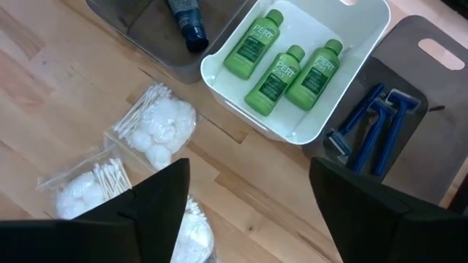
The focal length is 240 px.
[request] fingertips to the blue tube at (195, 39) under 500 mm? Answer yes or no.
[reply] yes
